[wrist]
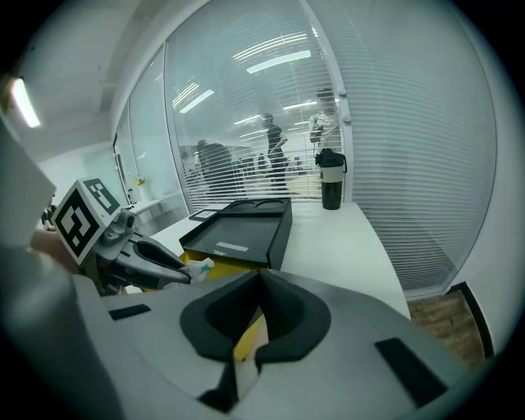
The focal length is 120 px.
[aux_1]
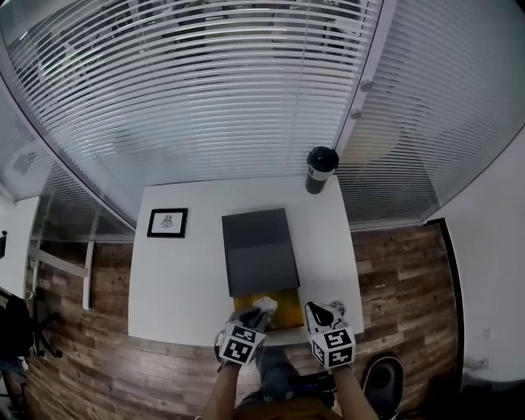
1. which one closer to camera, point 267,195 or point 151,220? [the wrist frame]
Point 267,195.
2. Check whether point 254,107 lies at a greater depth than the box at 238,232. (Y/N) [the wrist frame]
Y.
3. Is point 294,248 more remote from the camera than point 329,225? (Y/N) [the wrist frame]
N.
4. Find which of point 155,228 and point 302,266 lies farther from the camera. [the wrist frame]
Point 155,228.
